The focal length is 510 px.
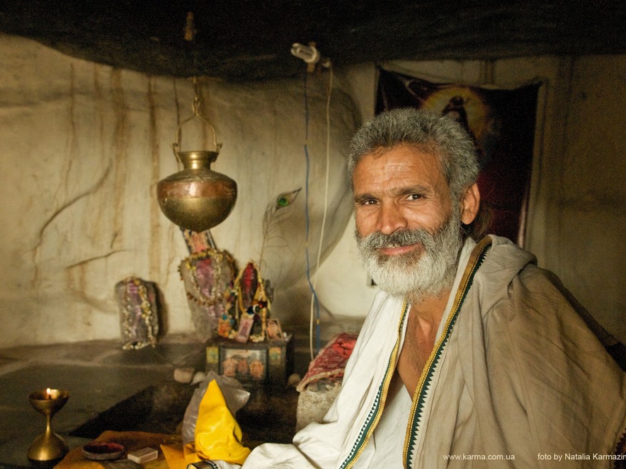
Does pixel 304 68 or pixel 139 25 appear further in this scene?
pixel 304 68

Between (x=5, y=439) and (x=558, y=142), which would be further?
(x=558, y=142)

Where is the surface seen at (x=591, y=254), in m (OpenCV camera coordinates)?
(2.45, 0.17, 4.59)

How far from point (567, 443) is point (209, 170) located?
2.38 m

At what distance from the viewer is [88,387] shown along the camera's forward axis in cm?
342

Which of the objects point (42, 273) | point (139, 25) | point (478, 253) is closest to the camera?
point (478, 253)

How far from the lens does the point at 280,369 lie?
3408mm

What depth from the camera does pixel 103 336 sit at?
467cm

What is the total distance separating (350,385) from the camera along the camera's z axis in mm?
1884

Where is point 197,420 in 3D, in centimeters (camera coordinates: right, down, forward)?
(-47, 76, 208)

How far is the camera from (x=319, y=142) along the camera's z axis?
495 centimetres

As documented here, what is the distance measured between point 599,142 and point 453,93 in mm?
1358

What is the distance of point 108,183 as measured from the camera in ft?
15.0

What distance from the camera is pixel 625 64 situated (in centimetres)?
438

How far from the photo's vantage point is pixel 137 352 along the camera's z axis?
4.29m

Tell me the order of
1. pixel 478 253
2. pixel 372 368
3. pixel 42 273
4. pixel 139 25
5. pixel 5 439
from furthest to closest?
1. pixel 42 273
2. pixel 139 25
3. pixel 5 439
4. pixel 372 368
5. pixel 478 253

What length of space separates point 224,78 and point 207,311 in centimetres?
210

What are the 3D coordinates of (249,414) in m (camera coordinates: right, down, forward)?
(-0.40, 1.12, 3.21)

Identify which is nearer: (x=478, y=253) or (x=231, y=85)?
(x=478, y=253)

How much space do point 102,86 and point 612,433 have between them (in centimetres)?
450

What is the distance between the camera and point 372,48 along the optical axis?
14.3ft

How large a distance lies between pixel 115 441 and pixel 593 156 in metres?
4.43

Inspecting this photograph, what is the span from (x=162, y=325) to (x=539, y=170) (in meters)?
3.90
